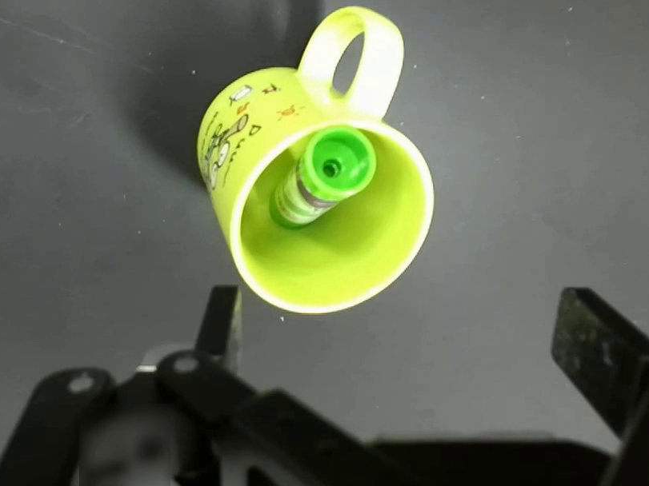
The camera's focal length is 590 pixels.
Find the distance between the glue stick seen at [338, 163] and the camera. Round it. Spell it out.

Twenty-three centimetres

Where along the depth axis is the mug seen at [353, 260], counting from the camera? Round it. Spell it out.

Twenty-seven centimetres

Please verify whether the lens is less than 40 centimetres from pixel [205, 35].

Yes

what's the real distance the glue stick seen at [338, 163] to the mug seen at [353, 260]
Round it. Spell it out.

Six centimetres

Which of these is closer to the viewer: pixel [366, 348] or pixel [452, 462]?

Pixel [452, 462]

